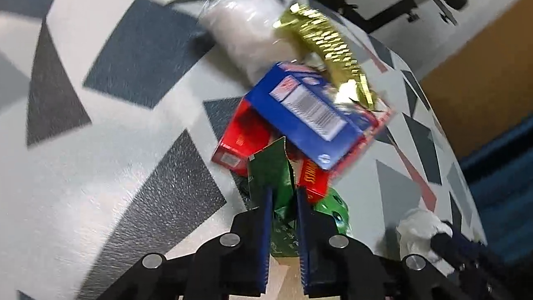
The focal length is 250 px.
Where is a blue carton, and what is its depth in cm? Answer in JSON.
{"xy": [292, 97], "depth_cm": 16.9}
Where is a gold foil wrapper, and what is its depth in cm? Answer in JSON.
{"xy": [308, 24], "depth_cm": 21.5}
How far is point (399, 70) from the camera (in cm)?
57.7
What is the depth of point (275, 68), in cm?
17.8
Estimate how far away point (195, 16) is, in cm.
25.9
